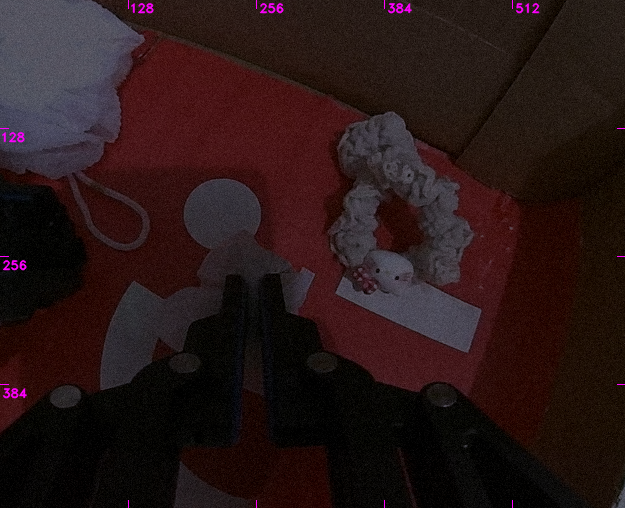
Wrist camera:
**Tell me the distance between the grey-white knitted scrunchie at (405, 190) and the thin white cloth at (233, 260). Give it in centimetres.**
6.7

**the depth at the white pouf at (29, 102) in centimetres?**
10.8

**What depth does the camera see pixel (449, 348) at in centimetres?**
15.4

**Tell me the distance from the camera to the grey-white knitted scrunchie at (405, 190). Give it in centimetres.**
13.2

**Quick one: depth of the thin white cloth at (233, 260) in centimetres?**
14.0

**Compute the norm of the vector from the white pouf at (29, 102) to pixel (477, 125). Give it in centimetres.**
18.6

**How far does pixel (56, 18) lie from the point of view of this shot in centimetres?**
10.5

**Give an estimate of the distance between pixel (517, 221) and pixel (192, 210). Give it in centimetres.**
15.5

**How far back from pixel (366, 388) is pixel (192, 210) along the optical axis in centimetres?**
7.3

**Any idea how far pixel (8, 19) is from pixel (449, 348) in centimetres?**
22.8

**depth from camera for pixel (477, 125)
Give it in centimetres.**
15.1

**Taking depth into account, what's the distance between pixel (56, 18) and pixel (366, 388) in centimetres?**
16.7

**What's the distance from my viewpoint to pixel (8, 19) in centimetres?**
9.4

